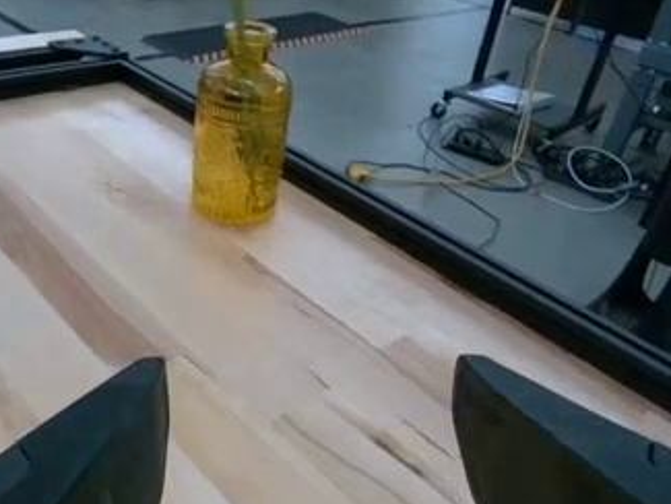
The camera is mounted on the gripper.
Operator: Camera-to-surface at (257, 339) range? Give it in cm. Round it.
Robot: 37
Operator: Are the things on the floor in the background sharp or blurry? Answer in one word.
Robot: Blurry
Operator: Order the surface at (601, 207) and the surface at (228, 236) by distance to the camera: which is closest?
Robot: surface at (228, 236)
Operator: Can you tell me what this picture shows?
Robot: A yellow glass bottle holding a green stem sits on a wooden tabletop with a black edge, with two dark gripper fingers in the foreground and cables on a gray floor behind.
Operator: I need to know which is nearer the camera, the yellow vase at (238, 153) or the surface at (566, 265).
Robot: yellow vase at (238, 153)
Operator: Answer this for the image: the surface at (358, 335) closer to the camera than the surface at (98, 370)?
Robot: no
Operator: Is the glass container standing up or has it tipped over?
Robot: It is standing upright.
